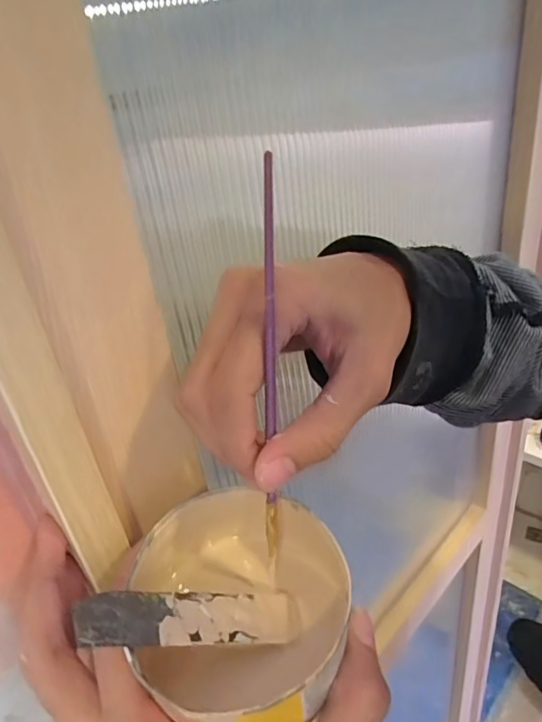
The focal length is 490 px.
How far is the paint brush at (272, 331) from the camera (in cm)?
18.1
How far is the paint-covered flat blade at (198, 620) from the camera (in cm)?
18.3
